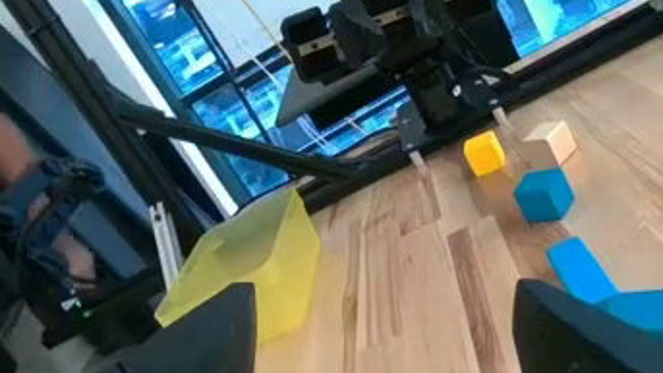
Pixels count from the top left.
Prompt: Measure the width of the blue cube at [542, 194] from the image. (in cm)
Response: It measures about 4.0 centimetres.

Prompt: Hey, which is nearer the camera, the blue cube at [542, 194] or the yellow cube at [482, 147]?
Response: That would be the blue cube.

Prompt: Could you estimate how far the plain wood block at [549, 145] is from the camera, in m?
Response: The camera is 0.547 metres from the plain wood block at [549, 145].

